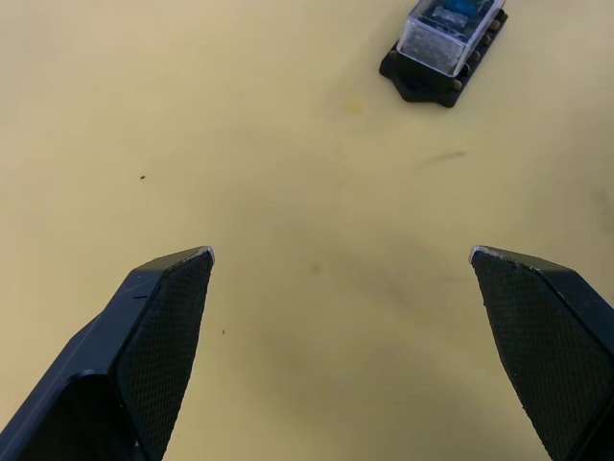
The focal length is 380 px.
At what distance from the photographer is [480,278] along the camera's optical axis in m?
0.100

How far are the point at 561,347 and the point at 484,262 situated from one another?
1.27 inches

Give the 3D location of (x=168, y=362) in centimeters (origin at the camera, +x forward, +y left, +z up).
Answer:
(7.3, 2.6, -2.5)

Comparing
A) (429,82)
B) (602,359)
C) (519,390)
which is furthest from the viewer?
(429,82)

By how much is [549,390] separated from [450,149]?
0.131 metres

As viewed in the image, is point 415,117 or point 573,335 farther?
point 415,117

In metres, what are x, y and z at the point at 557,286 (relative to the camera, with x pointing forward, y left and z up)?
(0.070, -0.047, -0.010)

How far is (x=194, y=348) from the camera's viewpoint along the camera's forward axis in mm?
90

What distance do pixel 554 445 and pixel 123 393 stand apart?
7.6cm

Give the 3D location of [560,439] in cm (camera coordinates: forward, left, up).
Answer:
(6.7, -4.6, -3.7)

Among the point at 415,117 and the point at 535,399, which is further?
the point at 415,117

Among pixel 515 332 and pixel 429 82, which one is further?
pixel 429 82

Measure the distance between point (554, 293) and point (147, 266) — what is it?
0.263 ft

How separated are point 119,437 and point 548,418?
7.6 centimetres

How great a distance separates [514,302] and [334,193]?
0.102 m

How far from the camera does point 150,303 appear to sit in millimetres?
67

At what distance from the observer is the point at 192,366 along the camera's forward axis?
89 millimetres

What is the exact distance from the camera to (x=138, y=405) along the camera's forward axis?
62 millimetres

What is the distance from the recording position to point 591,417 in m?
0.060

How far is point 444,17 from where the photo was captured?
0.166m

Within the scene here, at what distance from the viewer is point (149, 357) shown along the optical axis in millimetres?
65

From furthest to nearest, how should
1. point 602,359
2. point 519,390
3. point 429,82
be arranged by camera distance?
point 429,82
point 519,390
point 602,359

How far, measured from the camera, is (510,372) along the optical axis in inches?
3.29
